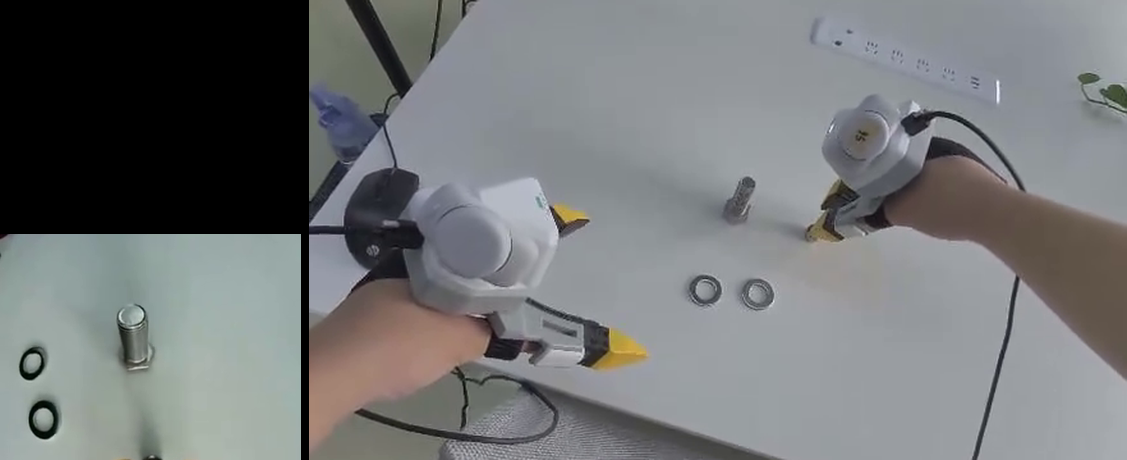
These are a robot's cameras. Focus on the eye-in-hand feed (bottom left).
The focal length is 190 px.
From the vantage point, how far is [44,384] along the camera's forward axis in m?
0.163

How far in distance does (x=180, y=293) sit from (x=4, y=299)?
0.782 ft

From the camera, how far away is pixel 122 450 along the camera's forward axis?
0.464ft

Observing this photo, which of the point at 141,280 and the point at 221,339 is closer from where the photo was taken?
the point at 221,339

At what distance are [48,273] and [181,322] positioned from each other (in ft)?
0.623

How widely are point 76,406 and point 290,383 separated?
22.1cm

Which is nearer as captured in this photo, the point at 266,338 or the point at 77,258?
the point at 266,338

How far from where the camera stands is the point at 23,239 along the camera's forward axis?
0.283 meters

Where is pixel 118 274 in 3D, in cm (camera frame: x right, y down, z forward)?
(-3.8, -8.9, 22.2)

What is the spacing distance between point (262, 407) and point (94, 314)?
19.4 centimetres

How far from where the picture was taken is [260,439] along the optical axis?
0.146 m

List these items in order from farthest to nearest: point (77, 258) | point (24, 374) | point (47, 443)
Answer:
point (77, 258)
point (24, 374)
point (47, 443)

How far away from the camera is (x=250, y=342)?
7.41 inches

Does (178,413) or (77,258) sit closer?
(178,413)

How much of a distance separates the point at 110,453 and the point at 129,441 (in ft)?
0.064

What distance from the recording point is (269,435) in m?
0.147

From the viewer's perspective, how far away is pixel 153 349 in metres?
0.180

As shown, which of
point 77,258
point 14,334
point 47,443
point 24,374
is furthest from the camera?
point 77,258

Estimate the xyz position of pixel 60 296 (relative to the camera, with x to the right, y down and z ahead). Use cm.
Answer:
(-10.5, -6.4, 20.8)

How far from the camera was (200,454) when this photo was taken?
5.54 inches

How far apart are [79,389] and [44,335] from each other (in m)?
0.076

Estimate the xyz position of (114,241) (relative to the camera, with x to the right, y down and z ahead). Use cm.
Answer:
(-5.1, -15.8, 25.4)

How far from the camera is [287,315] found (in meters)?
0.210
